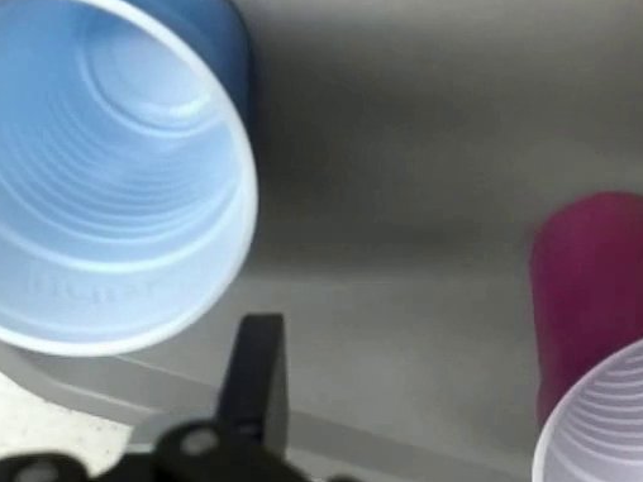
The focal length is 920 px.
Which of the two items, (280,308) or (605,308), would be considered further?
(280,308)

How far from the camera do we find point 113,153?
0.310 m

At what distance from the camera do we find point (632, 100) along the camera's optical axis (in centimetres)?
32.4

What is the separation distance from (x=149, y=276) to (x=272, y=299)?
0.115 metres

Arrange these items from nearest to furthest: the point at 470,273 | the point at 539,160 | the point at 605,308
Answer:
the point at 605,308
the point at 539,160
the point at 470,273

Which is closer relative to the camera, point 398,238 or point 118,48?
point 118,48

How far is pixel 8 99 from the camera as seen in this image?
0.888 ft

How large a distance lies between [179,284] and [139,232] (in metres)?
0.039

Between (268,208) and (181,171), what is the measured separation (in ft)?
0.169

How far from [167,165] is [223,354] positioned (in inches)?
3.86

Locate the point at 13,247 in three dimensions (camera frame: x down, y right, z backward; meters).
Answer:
(0.002, -0.084, -0.256)

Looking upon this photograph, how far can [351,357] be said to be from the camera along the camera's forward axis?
376mm

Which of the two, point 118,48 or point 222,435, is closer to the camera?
point 222,435

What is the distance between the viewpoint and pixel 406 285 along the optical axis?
36.0 centimetres

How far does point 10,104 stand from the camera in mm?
272

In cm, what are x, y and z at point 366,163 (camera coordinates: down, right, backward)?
(-2.8, 1.7, -33.8)

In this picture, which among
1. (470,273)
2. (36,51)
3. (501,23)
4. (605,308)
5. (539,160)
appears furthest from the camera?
(470,273)

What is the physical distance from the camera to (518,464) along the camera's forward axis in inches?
15.66

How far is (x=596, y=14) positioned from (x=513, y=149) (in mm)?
55

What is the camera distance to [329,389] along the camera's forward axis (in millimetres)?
383

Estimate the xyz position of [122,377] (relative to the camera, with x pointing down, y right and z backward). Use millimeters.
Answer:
(55, -80, -376)

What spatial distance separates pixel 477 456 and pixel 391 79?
172 mm

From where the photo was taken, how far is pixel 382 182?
34.1 cm
